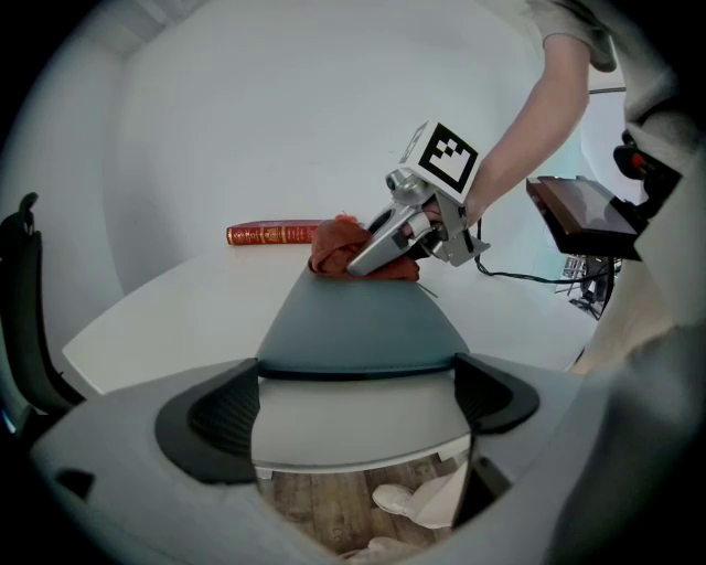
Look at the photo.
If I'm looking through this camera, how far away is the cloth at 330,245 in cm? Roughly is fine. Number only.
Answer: 18
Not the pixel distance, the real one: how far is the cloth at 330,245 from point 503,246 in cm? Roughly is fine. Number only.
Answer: 82
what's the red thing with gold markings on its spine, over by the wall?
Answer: That's a thick hardback book lying flat.
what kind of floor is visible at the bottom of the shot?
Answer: It's a brownish wood-look floor.
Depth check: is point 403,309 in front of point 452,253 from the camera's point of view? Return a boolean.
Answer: True
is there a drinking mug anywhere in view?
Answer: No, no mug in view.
